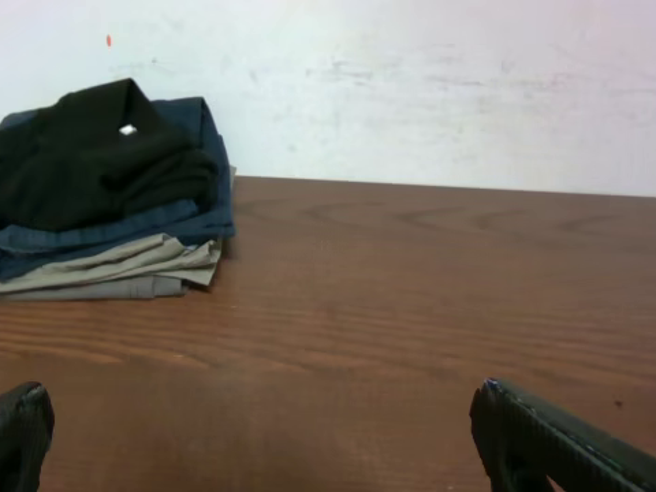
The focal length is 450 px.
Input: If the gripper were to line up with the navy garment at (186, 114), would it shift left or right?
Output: left
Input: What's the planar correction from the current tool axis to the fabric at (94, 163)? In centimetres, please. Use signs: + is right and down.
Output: (-14.2, 2.8)
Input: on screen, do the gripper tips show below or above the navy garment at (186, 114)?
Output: below
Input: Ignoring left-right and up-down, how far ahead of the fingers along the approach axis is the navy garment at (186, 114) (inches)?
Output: 17.1
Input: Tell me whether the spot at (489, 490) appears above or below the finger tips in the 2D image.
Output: below
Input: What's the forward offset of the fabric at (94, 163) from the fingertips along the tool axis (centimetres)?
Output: 29.3
